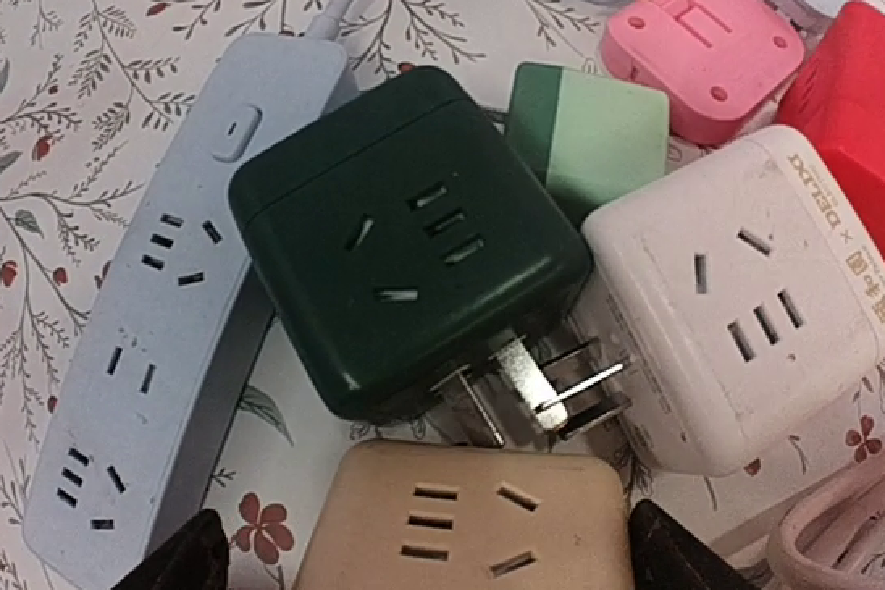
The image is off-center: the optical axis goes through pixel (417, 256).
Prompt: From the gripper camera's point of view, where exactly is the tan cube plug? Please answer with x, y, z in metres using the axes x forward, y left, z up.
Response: (0.081, -0.005, -0.047)

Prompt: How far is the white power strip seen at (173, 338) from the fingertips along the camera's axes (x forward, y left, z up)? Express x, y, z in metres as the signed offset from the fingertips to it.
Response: (0.036, 0.063, 0.032)

